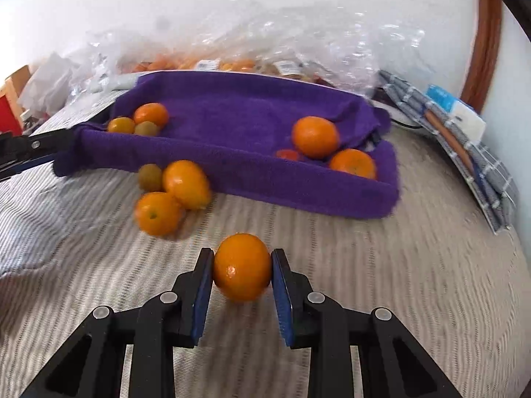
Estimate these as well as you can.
Question: will need to grip the orange seen at (x=242, y=268), how wide is it
(Unit: meters) Return JSON.
Answer: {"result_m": 0.028}

Question: Check which of the purple towel seen at (x=230, y=122) and the small greenish-brown fruit seen at (x=147, y=129) is farther from the camera. Return JSON.
Answer: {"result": "purple towel"}

